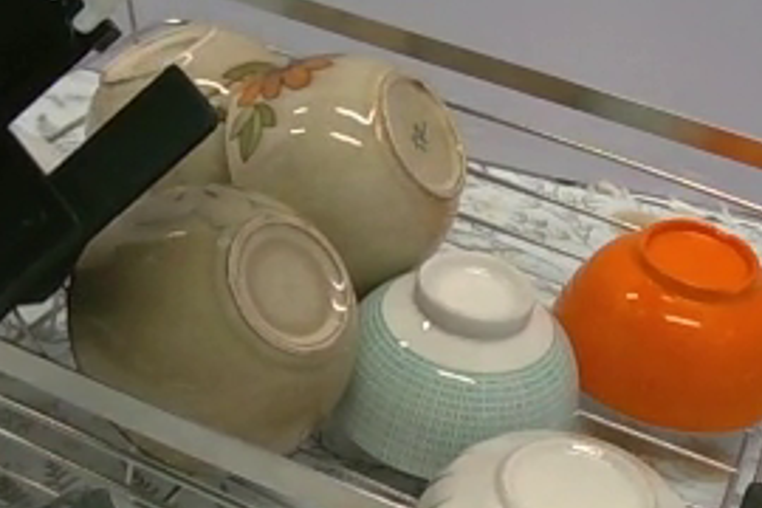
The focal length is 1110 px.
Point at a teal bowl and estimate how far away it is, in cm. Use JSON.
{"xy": [464, 365], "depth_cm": 43.3}
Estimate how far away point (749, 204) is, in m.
0.729
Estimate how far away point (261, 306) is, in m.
0.378
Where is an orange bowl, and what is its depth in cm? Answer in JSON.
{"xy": [675, 323], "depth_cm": 47.4}
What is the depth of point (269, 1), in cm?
59.6
